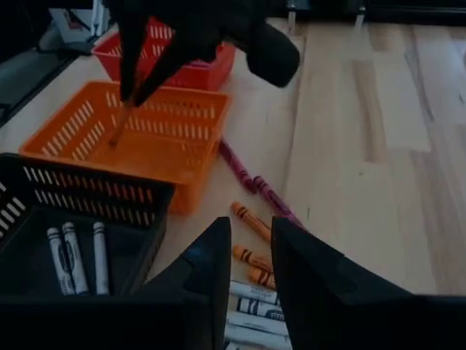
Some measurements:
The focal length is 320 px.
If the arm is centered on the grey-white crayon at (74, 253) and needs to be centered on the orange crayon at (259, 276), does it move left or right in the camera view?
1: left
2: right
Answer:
2: right
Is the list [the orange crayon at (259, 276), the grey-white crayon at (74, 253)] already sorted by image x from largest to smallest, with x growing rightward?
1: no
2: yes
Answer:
2: yes
